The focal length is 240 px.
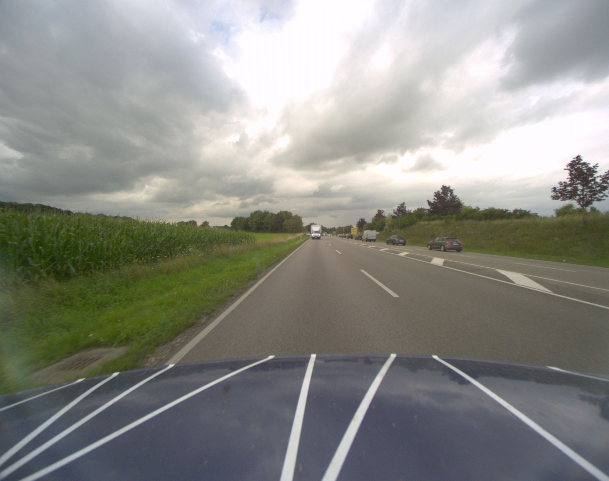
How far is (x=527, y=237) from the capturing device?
21173 millimetres

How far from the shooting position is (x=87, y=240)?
8.15m

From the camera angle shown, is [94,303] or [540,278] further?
[540,278]

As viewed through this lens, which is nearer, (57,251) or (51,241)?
(57,251)

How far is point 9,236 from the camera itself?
6078mm

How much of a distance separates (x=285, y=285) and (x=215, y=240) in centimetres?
1018

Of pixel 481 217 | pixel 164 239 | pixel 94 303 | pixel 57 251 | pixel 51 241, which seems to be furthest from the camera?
pixel 481 217

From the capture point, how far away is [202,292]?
6847 mm

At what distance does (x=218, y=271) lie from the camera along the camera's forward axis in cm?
1116

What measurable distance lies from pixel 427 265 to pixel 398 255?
17.1ft

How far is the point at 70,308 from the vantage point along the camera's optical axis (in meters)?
5.28

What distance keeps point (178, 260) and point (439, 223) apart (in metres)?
45.8

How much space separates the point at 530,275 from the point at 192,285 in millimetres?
12524

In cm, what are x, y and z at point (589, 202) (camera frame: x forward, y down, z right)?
(1763, -299, 2245)

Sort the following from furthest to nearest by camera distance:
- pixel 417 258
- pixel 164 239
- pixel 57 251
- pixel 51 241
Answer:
pixel 417 258
pixel 164 239
pixel 51 241
pixel 57 251

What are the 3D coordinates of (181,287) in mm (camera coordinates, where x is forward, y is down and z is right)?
(8084, 1565, -4084)

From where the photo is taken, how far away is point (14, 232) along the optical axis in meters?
6.21

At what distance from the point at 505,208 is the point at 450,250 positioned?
2266cm

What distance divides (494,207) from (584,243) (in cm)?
2226

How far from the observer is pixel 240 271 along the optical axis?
32.7ft

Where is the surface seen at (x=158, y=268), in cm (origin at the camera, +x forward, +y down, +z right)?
(926, 105, -554)

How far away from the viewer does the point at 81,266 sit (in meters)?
7.15

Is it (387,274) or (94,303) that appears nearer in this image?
(94,303)
